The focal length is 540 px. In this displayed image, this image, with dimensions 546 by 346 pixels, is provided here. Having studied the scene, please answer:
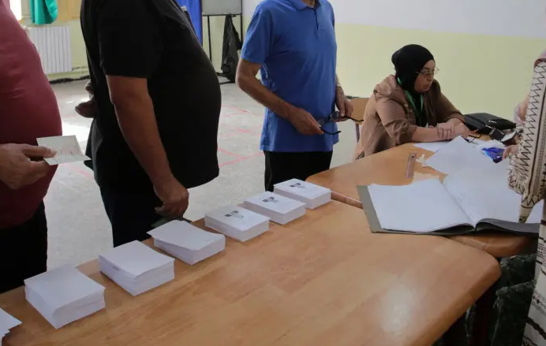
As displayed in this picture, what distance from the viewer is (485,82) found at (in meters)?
5.11

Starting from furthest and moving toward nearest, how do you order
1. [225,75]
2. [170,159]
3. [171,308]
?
[225,75], [170,159], [171,308]

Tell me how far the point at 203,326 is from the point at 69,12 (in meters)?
7.20

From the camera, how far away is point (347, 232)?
1381 mm

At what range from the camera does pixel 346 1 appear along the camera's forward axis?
6092 millimetres

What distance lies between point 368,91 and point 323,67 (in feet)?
13.8

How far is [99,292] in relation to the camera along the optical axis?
3.35ft

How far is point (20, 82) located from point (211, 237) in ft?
1.90

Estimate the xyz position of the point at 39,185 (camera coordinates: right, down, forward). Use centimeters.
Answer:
(-57, 3, 135)

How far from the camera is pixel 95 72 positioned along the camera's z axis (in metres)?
1.45

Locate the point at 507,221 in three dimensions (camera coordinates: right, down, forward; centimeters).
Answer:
(61, 12, 140)

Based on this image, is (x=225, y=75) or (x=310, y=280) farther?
(x=225, y=75)

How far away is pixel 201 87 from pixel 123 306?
26.0 inches

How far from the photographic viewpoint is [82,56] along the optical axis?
7.47 metres

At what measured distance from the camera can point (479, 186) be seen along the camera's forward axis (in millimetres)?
1628

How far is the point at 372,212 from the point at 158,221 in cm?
60

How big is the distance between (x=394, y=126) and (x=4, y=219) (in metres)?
1.55

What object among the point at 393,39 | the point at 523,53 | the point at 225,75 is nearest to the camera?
the point at 523,53

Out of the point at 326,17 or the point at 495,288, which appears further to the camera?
the point at 326,17

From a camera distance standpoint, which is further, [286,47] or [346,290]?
[286,47]

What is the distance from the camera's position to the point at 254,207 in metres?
1.48

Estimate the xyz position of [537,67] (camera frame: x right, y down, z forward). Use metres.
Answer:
(0.60, -0.24, 1.20)

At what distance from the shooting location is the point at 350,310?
104 centimetres
